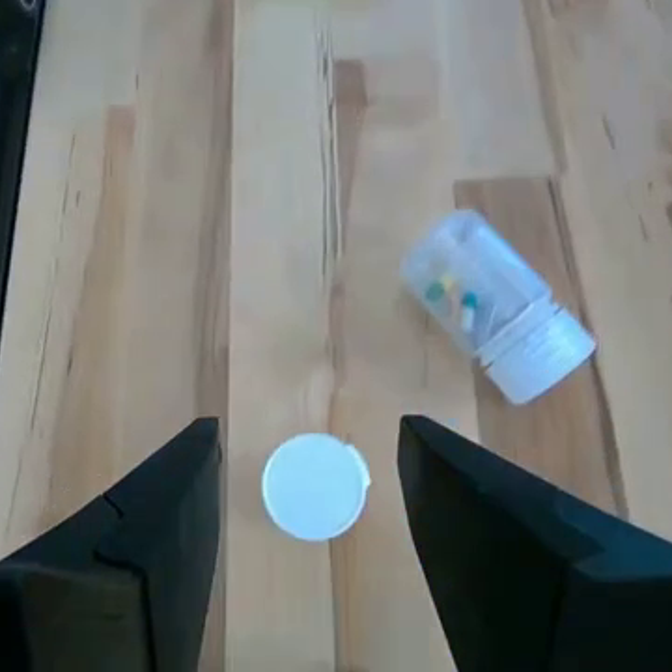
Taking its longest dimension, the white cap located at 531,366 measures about 3 cm.
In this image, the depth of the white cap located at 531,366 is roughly 19 cm.
